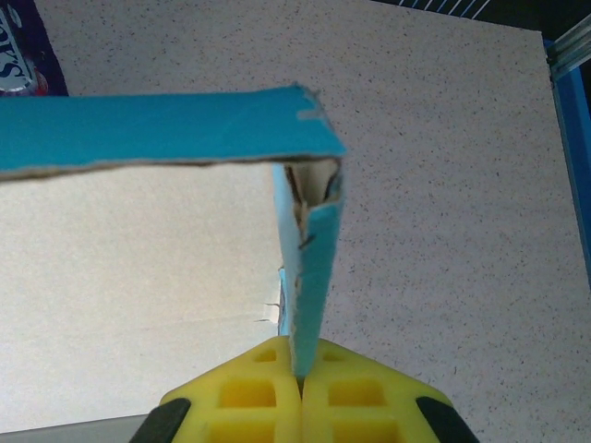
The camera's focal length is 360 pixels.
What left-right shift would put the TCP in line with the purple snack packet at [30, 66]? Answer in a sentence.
Measured sideways from the fingers, the position of the purple snack packet at [30, 66] is 24.5 centimeters left.
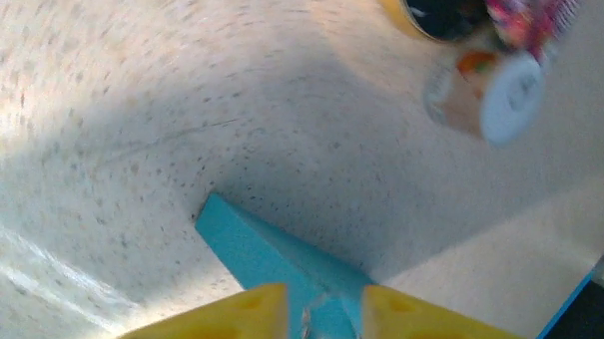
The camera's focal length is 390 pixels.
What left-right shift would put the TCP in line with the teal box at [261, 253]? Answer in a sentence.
Measured sideways from the fingers, the position of the teal box at [261, 253] is 3.6 centimeters left.
